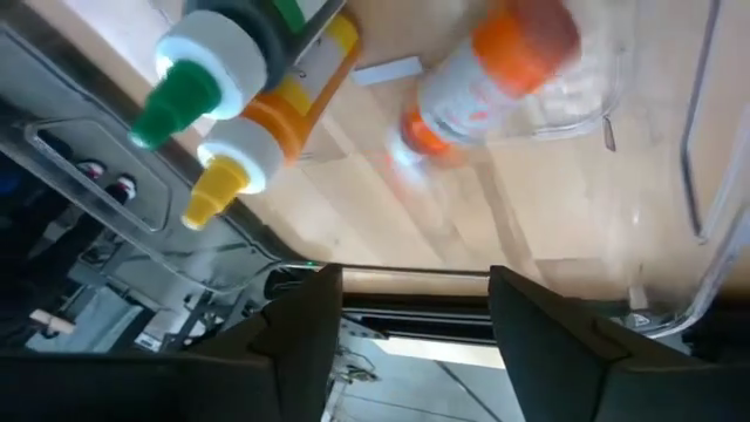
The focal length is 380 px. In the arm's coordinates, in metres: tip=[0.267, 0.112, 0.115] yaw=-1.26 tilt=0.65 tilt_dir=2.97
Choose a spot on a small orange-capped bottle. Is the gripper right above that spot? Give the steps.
Small orange-capped bottle: pixel (492, 70)
Spot straight below the gripper: (470, 107)
Gap right in the picture ≈ 0.005 m
Gap up in the picture ≈ 0.018 m
Picture right, in the arm's axes = (cos(yaw), sin(yaw)) = (cos(-1.26), sin(-1.26)) = (0.306, -0.952)
Picture up, in the arm's axes = (-sin(yaw), cos(yaw)) = (0.952, 0.306)
Move = gap right × picture right + gap up × picture up = 0.005 × (0.306, -0.952) + 0.018 × (0.952, 0.306) = (0.019, 0.001) m
Target = tip + move = (0.267, 0.112) + (0.019, 0.001) = (0.286, 0.113) m
Length of the move = √(0.019² + 0.001²) = 0.019 m
Lined up (within 0.02 m)? 0.019 < 0.02, so yes
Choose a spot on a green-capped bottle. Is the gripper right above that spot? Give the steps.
Green-capped bottle: pixel (192, 70)
Spot straight below the gripper: (470, 107)
Gap right in the picture ≈ -0.070 m
Gap up in the picture ≈ 0.043 m
Picture right, in the arm's axes = (cos(yaw), sin(yaw)) = (cos(-1.26), sin(-1.26)) = (0.306, -0.952)
Picture up, in the arm's axes = (-sin(yaw), cos(yaw)) = (0.952, 0.306)
Move = gap right × picture right + gap up × picture up = -0.070 × (0.306, -0.952) + 0.043 × (0.952, 0.306) = (0.020, 0.080) m
Target = tip + move = (0.267, 0.112) + (0.020, 0.080) = (0.287, 0.192) m
Length of the move = √(0.020² + 0.080²) = 0.082 m
Lined up (within 0.02 m)? 0.082 ≥ 0.02, so no
